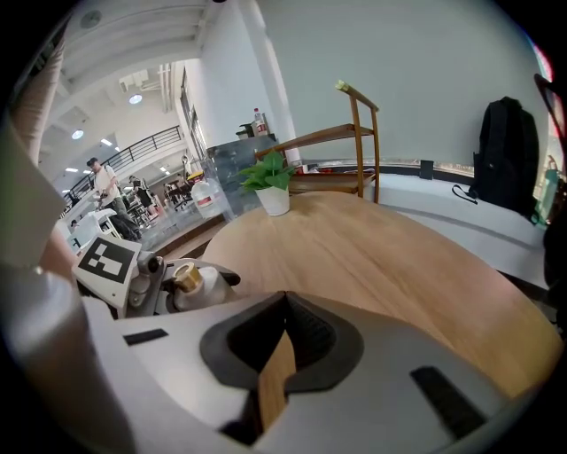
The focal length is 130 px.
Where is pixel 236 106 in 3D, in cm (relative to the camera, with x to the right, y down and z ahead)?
(-52.1, -131.8, 112.4)

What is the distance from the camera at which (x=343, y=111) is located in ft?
2.27

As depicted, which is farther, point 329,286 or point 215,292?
point 329,286

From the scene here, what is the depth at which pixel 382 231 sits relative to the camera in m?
0.24

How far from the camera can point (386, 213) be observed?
11.53 inches

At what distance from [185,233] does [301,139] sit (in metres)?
1.68

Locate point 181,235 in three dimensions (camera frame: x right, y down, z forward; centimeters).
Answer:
(-131.0, 10.4, 144.6)

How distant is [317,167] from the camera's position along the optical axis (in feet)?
3.64

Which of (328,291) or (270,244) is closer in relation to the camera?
(328,291)

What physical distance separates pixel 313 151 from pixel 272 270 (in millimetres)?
1106

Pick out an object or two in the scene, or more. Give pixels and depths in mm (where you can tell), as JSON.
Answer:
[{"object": "backpack", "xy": [509, 146]}, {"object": "container", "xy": [190, 283], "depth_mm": 127}]

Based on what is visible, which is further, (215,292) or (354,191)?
(354,191)

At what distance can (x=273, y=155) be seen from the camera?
367 millimetres

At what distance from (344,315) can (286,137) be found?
1234 millimetres

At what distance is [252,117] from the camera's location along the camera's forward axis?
1065 mm

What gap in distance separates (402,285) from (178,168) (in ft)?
28.19

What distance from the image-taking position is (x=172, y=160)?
17.523ft

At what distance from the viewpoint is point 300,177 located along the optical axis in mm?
984
